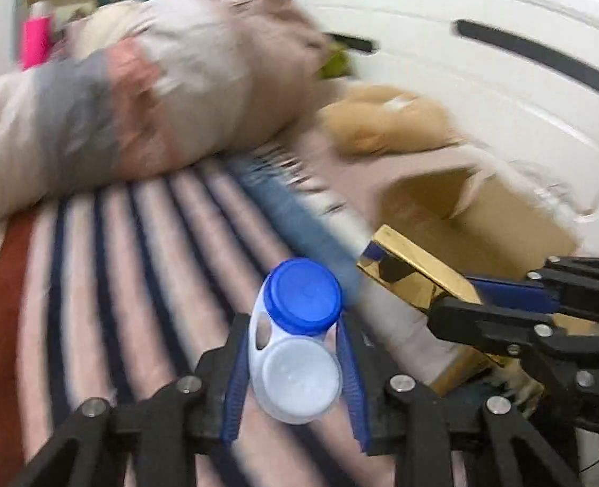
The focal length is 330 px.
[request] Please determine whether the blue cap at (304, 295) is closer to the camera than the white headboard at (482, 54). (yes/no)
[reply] Yes.
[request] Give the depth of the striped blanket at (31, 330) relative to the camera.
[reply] 10.7 in.
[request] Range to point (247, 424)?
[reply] 10.0 in.
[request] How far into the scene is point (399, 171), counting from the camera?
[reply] 20.6 in.
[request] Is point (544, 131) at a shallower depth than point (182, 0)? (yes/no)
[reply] No.
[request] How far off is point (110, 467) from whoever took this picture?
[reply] 2.3 in.
